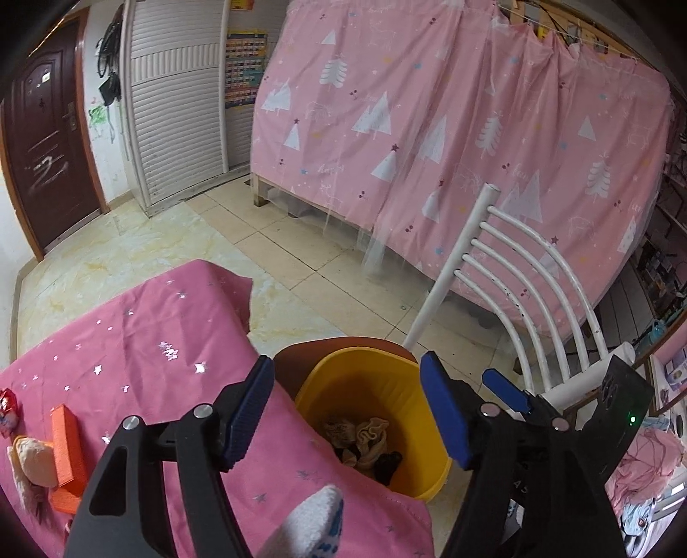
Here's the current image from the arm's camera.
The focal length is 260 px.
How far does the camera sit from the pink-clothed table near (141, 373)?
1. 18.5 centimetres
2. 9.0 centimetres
1

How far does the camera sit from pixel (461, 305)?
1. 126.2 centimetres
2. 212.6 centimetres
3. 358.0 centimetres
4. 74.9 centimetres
1

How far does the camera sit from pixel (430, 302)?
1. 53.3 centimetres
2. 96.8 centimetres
1

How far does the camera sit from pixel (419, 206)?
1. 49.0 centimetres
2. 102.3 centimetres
2

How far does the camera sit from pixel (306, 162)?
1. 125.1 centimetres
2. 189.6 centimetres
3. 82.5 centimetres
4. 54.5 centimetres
1

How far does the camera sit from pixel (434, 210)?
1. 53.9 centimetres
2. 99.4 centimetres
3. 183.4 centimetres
2

